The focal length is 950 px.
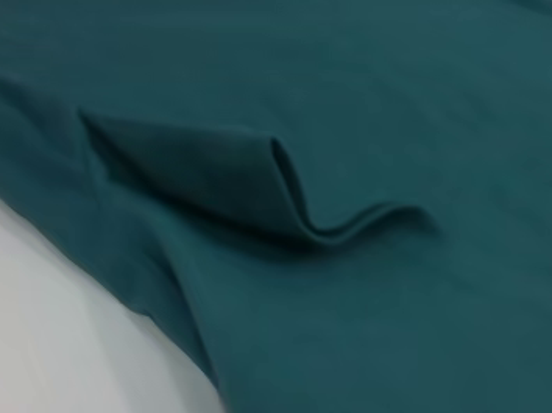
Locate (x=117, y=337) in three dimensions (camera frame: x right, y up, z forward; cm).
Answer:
(-4.6, -3.8, 27.9)

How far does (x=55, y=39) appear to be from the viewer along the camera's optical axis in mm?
443

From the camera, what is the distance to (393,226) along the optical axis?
357 millimetres

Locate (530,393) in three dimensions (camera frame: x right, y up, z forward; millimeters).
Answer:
(77, -57, 289)

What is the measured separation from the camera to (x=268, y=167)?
31.6 centimetres

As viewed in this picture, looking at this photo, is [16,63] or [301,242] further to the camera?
[16,63]

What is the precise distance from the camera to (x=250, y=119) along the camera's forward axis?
41.7 centimetres

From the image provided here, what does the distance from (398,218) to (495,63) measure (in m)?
0.231

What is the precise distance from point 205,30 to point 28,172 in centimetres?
19.0

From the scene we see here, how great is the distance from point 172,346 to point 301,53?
0.255m

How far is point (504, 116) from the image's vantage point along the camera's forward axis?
19.13 inches

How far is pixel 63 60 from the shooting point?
0.426 meters

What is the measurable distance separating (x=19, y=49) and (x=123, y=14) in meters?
0.081

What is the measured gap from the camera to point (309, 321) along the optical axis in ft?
0.966

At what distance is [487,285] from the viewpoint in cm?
33.8

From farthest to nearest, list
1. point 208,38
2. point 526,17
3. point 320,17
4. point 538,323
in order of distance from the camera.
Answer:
point 526,17, point 320,17, point 208,38, point 538,323

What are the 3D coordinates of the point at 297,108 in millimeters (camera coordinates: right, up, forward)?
(10, 46, 438)

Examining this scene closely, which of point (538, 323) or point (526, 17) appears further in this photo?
point (526, 17)

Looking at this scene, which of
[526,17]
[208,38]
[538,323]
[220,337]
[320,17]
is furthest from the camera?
[526,17]

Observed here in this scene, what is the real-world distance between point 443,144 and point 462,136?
0.055 ft

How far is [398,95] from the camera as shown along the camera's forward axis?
0.480 m

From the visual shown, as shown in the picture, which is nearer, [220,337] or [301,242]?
[220,337]

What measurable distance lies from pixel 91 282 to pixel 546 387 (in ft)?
0.473
